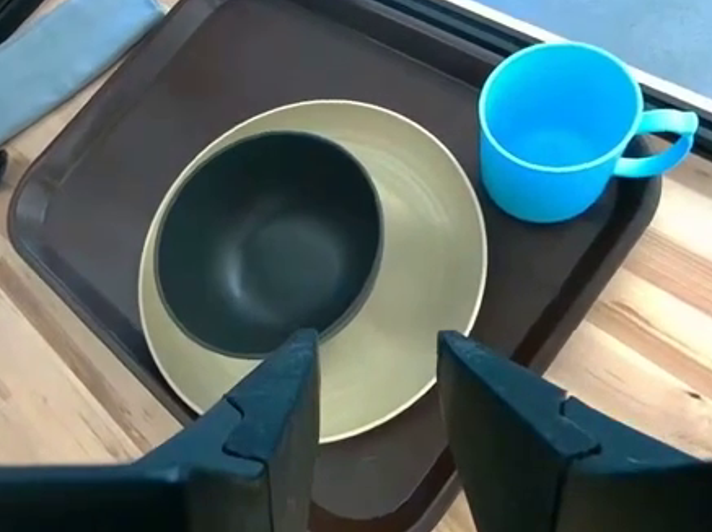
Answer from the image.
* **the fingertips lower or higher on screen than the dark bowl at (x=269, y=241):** lower
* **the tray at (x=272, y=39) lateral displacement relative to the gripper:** left by 71mm
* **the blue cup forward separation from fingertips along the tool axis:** 268mm
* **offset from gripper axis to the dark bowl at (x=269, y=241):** left by 60mm, down by 66mm
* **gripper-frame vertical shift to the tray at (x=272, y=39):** up by 76mm
